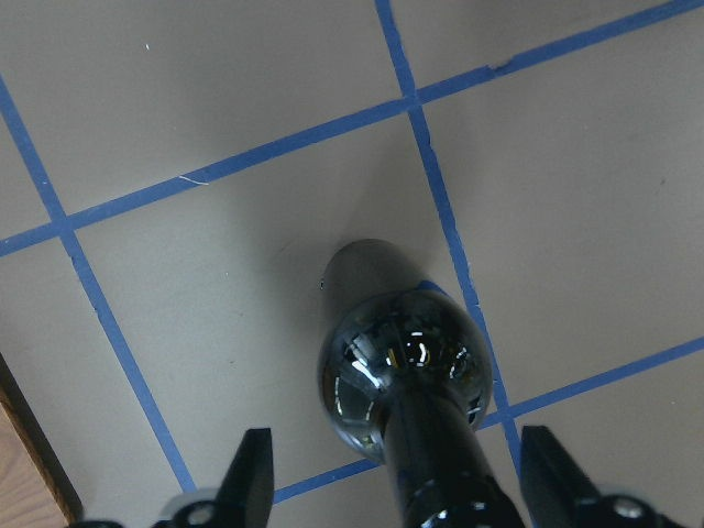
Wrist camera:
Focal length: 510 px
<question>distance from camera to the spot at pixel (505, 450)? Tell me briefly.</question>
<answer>It's 15.5 inches away.</answer>
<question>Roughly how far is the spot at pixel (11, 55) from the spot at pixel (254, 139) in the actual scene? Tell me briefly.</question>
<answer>Just about 6.0 inches.</answer>
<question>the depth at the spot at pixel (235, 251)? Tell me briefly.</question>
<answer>The spot at pixel (235, 251) sits about 13.6 inches away.</answer>
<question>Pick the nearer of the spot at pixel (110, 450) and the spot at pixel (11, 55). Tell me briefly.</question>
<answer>Going with the spot at pixel (11, 55).</answer>
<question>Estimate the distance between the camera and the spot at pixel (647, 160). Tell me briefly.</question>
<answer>The camera is 13.9 inches from the spot at pixel (647, 160).</answer>
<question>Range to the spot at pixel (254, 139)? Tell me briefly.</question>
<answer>13.0 inches.</answer>
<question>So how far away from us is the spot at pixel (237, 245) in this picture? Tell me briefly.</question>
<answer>Depth: 13.6 inches.</answer>
